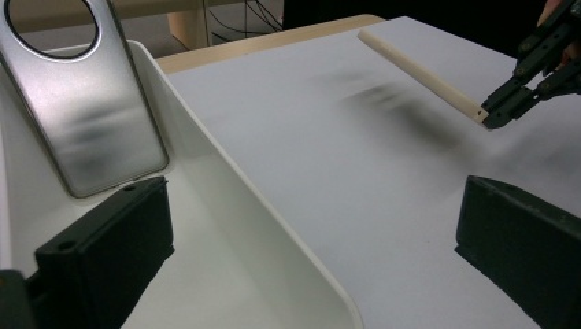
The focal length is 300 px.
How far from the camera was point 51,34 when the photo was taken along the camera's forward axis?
77.49 inches

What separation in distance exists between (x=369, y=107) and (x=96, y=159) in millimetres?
295

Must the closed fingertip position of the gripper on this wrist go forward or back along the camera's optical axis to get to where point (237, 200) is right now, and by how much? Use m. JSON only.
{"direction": "forward", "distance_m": 0.051}

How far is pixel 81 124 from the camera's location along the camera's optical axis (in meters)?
0.230

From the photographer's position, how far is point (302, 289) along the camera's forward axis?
0.136 metres

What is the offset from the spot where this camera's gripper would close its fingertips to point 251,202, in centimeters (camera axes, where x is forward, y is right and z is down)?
(3.4, -2.9, 1.1)

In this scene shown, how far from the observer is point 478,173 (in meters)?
0.300

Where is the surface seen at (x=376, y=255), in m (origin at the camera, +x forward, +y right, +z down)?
(0.224, 0.065, 0.068)

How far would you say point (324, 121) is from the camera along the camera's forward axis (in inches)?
13.52

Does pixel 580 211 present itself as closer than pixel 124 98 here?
No

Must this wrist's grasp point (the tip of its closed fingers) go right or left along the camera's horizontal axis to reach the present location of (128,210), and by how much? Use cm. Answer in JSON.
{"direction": "left", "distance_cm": 4.9}

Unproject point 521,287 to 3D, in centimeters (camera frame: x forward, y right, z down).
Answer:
(7.3, 5.7, 3.0)

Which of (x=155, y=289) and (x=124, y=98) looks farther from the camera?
(x=124, y=98)

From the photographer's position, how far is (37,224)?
6.66 inches

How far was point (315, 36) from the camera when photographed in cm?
57.9

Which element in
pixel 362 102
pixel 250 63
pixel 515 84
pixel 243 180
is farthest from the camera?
pixel 250 63

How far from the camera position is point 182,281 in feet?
0.649

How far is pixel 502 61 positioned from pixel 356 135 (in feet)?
1.188

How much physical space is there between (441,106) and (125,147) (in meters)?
0.370

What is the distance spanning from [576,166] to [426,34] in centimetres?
35.6

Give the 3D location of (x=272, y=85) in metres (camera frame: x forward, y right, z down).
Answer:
(0.392, -0.024, -0.104)

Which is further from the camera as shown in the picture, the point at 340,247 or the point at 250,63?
the point at 250,63

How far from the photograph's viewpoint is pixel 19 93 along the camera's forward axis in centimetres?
20.7

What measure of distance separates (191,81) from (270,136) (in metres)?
0.149

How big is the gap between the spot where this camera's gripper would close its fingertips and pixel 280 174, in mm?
165

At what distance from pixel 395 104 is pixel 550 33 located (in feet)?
0.527

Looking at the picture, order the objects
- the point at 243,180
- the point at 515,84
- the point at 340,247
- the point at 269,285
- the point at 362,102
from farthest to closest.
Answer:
the point at 362,102
the point at 515,84
the point at 340,247
the point at 269,285
the point at 243,180
